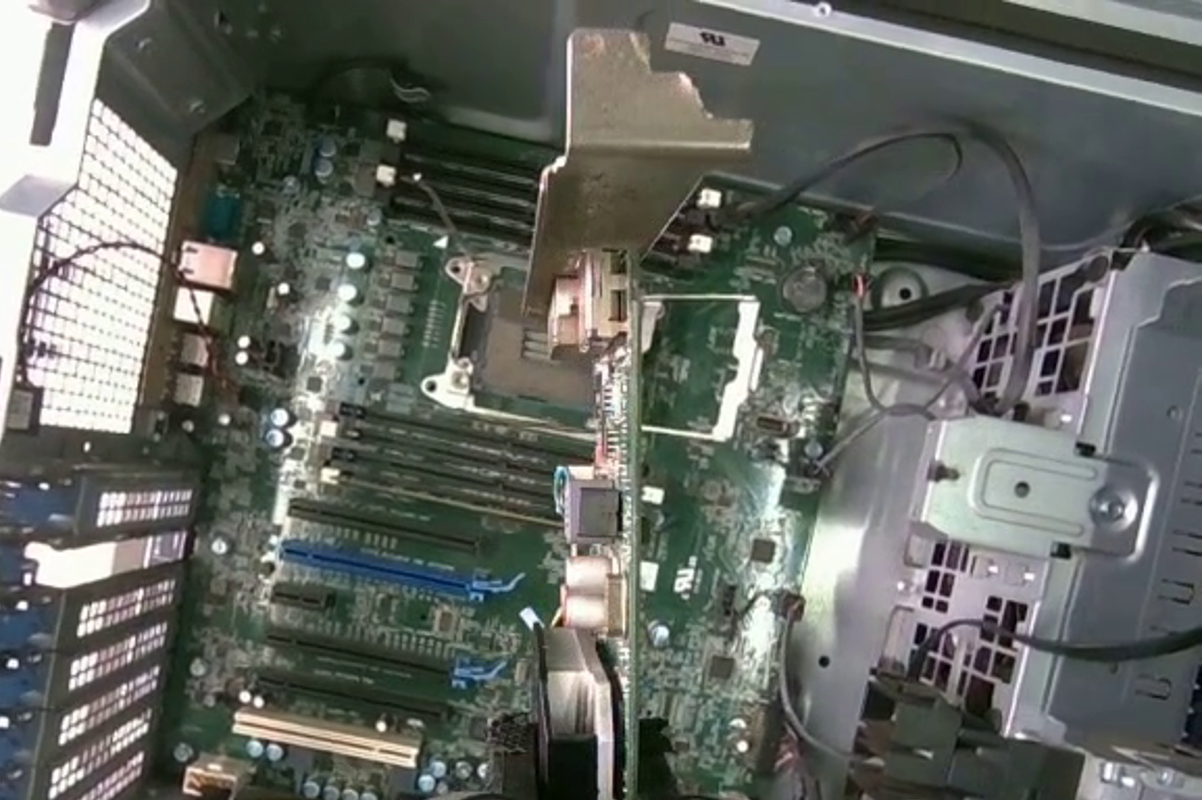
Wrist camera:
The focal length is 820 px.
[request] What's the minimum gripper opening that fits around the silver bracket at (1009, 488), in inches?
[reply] 1.9 in
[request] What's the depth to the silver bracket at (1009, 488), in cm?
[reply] 31.1 cm
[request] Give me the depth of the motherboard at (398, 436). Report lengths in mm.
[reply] 382 mm
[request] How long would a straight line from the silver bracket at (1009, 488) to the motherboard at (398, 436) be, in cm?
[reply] 25.6 cm
